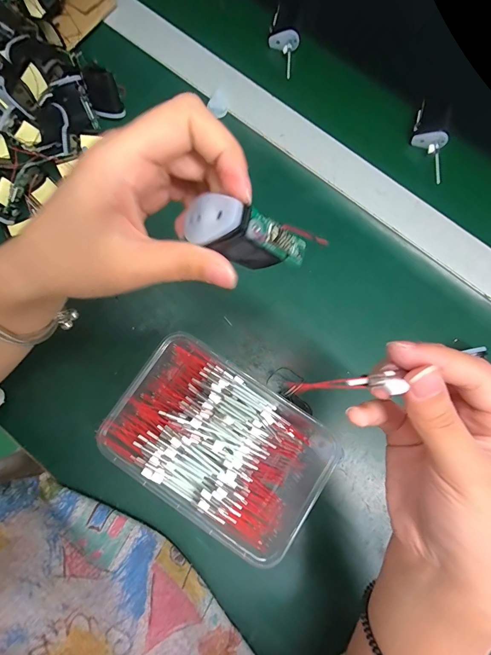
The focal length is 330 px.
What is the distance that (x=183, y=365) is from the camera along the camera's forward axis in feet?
0.908

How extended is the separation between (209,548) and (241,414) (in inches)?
4.90

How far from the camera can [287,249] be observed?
155 millimetres

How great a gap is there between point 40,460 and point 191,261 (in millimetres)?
270

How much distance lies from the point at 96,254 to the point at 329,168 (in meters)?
0.306

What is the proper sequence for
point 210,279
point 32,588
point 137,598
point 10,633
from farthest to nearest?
point 137,598, point 32,588, point 10,633, point 210,279

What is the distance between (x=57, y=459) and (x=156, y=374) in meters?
0.135

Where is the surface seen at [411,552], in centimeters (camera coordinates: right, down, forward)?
(8.0, 10.8, 15.8)

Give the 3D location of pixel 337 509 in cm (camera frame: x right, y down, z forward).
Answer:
(8.5, 16.7, 30.2)

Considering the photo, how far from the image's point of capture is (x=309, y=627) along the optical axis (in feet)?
0.927

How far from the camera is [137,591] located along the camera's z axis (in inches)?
9.28

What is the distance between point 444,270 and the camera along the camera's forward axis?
0.336 meters

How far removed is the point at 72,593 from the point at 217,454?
125 millimetres

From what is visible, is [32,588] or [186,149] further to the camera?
[32,588]

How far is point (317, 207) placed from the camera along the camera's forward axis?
35.6 cm

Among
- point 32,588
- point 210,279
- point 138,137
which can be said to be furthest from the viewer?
point 32,588

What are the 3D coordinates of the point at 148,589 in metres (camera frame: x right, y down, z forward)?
(-0.070, 0.188, 0.236)

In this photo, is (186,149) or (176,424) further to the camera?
(176,424)

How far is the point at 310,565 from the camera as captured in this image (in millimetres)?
298

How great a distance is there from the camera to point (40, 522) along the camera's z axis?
24.5 cm

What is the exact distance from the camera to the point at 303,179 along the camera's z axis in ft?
1.185

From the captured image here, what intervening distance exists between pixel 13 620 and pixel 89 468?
0.132 meters

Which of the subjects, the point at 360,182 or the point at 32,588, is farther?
the point at 360,182
